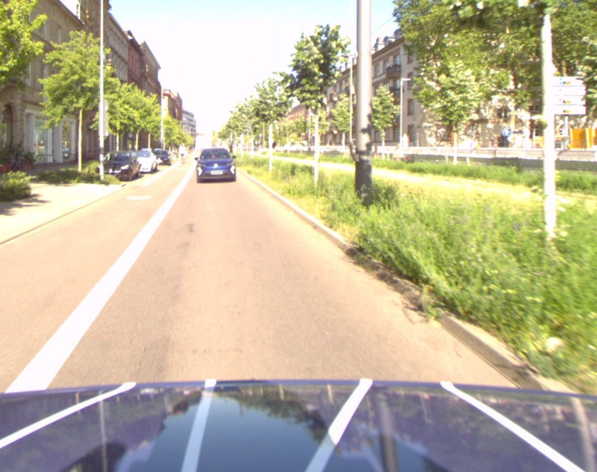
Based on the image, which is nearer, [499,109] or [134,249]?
[134,249]

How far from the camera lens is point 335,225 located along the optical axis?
8175 mm

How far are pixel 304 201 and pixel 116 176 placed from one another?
11.5 meters

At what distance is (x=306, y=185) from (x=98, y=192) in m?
8.02

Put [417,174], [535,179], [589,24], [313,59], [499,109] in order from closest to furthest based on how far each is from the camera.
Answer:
[313,59] < [535,179] < [417,174] < [589,24] < [499,109]

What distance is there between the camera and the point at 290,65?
45.4ft

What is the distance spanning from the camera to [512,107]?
185 ft

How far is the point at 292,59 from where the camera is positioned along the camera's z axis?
1419 centimetres

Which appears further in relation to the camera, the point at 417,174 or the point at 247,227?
the point at 417,174

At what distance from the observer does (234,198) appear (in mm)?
15043

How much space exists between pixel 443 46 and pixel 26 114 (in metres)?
41.3

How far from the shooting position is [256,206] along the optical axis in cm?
1289

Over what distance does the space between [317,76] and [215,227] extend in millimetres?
6218

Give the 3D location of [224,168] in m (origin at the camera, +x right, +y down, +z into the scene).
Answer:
(-3.53, -3.06, 20.89)

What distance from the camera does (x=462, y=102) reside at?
24.9 m

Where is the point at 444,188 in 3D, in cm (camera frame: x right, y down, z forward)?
(487, -176, 1726)

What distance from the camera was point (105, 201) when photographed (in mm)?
14272

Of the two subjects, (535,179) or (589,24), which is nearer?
(535,179)

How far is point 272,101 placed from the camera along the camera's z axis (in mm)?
23618

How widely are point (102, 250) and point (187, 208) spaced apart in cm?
513

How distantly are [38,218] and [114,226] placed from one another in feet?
7.68

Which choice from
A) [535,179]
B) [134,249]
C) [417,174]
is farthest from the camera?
[417,174]

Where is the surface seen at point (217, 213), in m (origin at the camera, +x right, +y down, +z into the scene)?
(-2.16, -0.57, 11.74)
